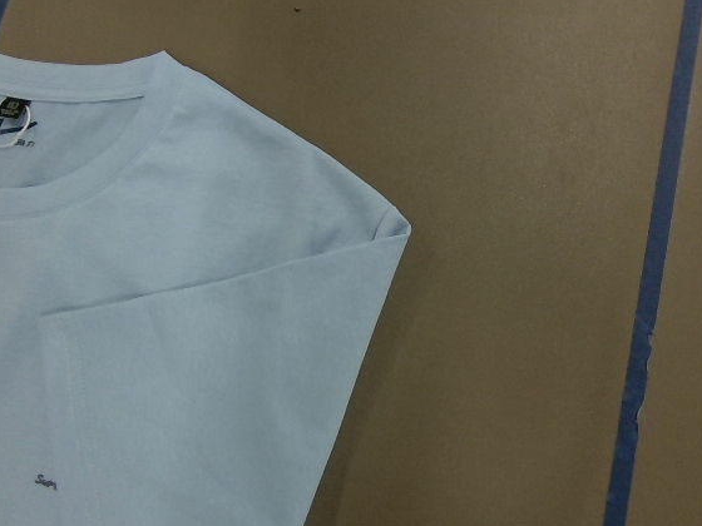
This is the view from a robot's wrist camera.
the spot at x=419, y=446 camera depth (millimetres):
290
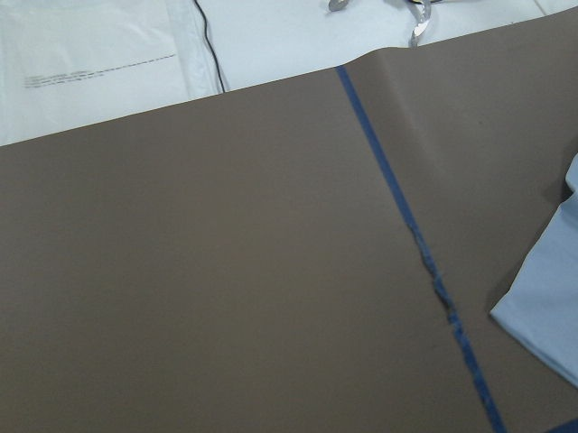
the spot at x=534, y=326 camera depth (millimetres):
369
